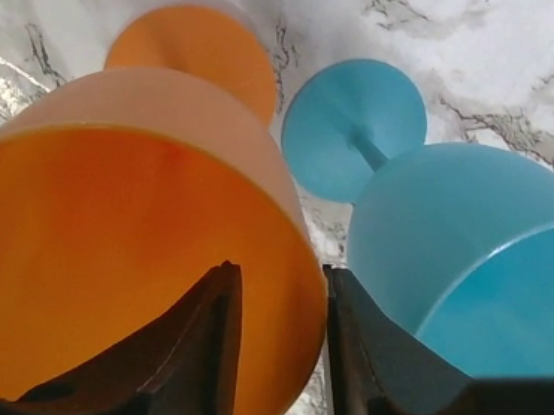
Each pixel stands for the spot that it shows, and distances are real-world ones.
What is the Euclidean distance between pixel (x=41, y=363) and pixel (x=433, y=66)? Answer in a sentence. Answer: The actual distance between pixel (x=41, y=363) and pixel (x=433, y=66) is close to 219 mm.
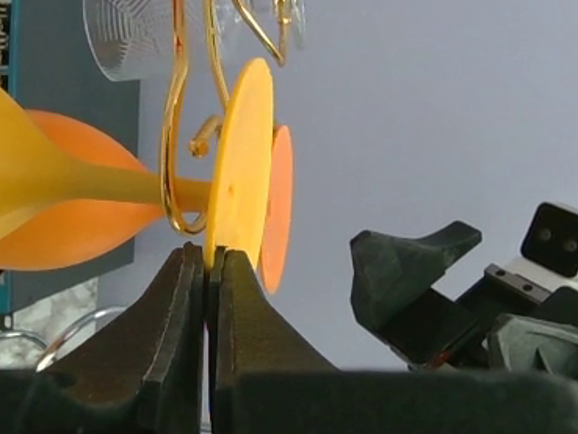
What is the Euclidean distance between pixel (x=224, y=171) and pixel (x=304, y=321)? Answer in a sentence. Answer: The actual distance between pixel (x=224, y=171) and pixel (x=304, y=321) is close to 706 mm.
